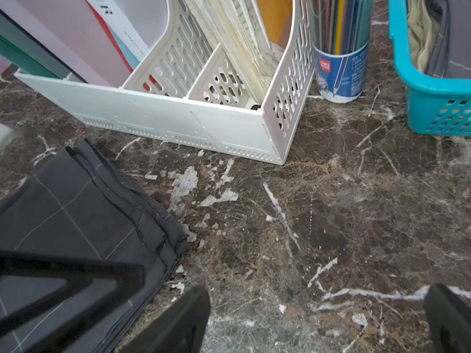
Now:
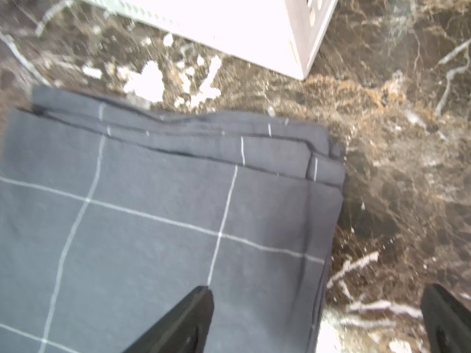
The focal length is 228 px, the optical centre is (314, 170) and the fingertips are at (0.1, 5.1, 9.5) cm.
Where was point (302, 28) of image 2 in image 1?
[279, 139]
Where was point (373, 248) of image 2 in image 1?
[333, 256]
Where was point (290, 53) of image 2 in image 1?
[273, 152]
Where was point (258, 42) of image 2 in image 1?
[256, 148]
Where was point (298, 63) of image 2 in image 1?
[278, 157]
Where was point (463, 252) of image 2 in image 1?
[386, 248]
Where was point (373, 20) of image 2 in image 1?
[318, 129]
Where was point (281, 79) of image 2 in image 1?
[270, 166]
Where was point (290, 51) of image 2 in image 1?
[273, 151]
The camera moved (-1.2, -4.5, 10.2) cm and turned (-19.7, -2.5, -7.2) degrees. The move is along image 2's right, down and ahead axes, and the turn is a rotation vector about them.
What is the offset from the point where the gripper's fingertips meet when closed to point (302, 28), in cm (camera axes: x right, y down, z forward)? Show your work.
Match in image 1: (279, 139)
Lens distortion: small, but non-square pixels can throw off triangulation
Depth ≈ 13.1 cm
Right of the camera ≈ -0.7 cm
Down from the camera ≈ -7.6 cm
From the fingertips = (right, down, depth) - fingertips = (-0.7, -7.6, 13.1) - (0.1, 5.1, 9.5) = (-0.8, -12.7, 3.6) cm
Between the fingers? no
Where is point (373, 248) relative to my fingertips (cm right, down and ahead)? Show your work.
Match in image 1: (333, 256)
Lens distortion: small
Corrected for the turn = (333, 256) rotated by (19.7, 2.5, 7.2) degrees = (336, 176)
Shift in y = 176 - 248 = -72 px
Pixels from centre = 176 - 170 = 6 px
Depth = (focal length · move down - pixels from centre · move ahead) / shift = (228 · (-4.5) - 6 · 10.2) / (-72) = (-1026 - 61.2) / (-72) = -1087.2 / (-72) = 15.1 cm
Right of the camera ≈ 3.9 cm
Down from the camera ≈ 4.9 cm
From the fingertips = (right, down, depth) - fingertips = (3.9, 4.9, 15.1) - (0.1, 5.1, 9.5) = (3.8, -0.2, 5.6) cm
Between the fingers? no
